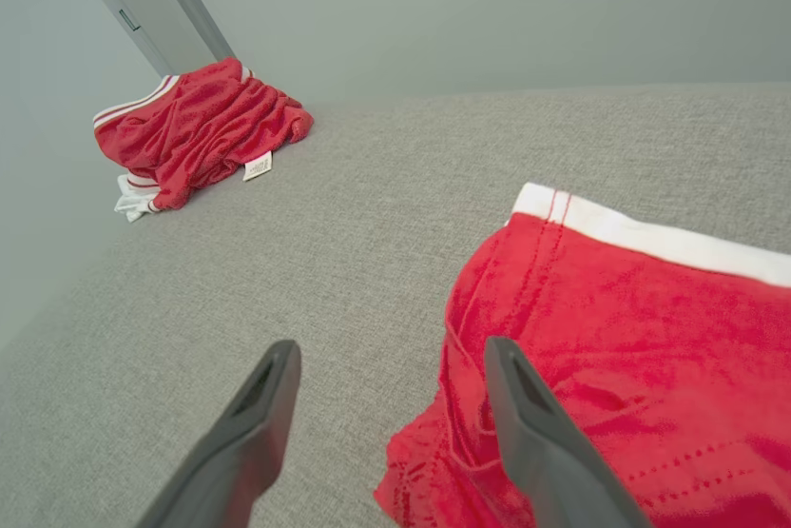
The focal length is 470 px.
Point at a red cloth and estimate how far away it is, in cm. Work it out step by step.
Pixel: (212, 118)
Opposite edges: (127, 168), (270, 86)
Span in pixels = sqrt((270 - 127)**2 + (168 - 86)**2) = 165 px
Actual span ~ 15.2 cm
Depth = focal length * actual span / span in pixels = 470 * 15.2 / 165 = 43.3 cm
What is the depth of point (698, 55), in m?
0.479
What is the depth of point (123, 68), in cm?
79.7
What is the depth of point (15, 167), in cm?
71.1
